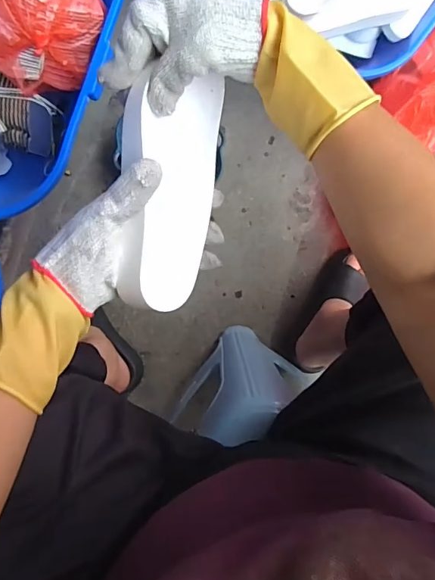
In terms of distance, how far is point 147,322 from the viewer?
2.825ft

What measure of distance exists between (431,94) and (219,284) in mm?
496

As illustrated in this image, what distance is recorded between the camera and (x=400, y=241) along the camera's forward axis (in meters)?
0.29

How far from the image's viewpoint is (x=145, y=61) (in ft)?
1.12

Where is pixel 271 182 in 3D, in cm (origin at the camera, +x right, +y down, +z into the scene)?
(11.0, -21.7, 83.9)

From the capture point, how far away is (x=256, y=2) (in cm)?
30.5

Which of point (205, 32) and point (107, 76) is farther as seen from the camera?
point (107, 76)

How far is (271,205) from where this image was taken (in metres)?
0.85

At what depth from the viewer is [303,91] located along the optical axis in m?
0.30

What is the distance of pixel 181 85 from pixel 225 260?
0.53 meters

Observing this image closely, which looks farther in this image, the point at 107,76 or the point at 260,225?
the point at 260,225

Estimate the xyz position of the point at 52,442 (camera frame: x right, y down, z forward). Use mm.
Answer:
(-148, 135, 396)

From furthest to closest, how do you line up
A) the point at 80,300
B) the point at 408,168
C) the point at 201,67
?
the point at 80,300
the point at 201,67
the point at 408,168

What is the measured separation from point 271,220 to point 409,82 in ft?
1.17

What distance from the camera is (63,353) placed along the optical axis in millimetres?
359

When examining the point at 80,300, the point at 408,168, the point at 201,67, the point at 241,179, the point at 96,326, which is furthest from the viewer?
the point at 241,179

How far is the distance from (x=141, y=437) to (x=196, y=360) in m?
0.40

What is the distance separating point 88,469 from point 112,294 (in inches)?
6.15

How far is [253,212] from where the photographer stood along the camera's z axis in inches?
33.40

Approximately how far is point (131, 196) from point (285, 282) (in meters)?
0.57

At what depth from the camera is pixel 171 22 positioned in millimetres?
321

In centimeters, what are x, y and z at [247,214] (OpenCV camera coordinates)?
(6.1, -15.4, 84.7)

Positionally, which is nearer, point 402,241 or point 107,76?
point 402,241
